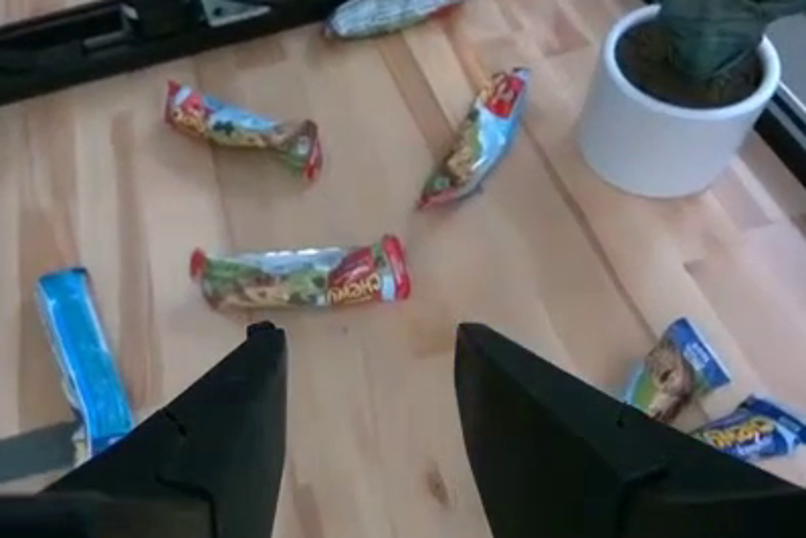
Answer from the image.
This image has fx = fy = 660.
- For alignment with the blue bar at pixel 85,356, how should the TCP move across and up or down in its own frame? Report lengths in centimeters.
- left: 14.1 cm / down: 12.9 cm
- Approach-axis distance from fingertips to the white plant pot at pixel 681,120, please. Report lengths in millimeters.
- 259 mm
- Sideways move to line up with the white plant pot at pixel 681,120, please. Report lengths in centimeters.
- right: 18.4 cm
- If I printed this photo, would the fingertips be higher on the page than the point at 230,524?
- yes
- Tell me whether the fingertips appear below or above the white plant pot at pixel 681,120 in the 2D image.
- below
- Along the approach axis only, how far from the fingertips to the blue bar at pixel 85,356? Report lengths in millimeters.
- 225 mm
